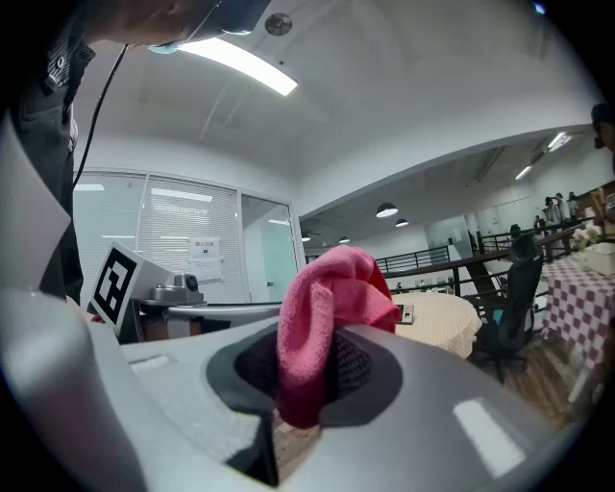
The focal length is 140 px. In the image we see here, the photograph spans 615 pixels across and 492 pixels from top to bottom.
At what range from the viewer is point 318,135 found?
2584mm

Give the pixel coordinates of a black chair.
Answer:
[509,307]

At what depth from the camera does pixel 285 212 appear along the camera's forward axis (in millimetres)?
2671

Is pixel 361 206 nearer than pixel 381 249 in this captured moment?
Yes

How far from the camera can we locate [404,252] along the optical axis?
6975 mm

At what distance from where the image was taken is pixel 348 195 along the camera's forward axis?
2195mm

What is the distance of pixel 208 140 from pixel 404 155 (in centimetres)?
287.9

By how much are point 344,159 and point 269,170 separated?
4.436 feet

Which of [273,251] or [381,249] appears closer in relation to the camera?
[273,251]

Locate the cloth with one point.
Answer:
(322, 316)

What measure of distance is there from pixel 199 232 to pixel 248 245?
0.710m

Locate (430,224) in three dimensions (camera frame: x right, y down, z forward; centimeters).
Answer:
(642.2, -115.5, 619.2)

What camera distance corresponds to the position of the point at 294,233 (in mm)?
2639

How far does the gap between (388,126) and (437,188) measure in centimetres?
621.5

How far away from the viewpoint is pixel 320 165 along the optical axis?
256.0 cm

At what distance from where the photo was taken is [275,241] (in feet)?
8.160

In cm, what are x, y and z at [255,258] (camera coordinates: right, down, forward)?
(-79.3, 18.9, 212.0)

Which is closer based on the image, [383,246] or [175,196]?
[175,196]

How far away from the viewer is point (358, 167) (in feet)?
6.664
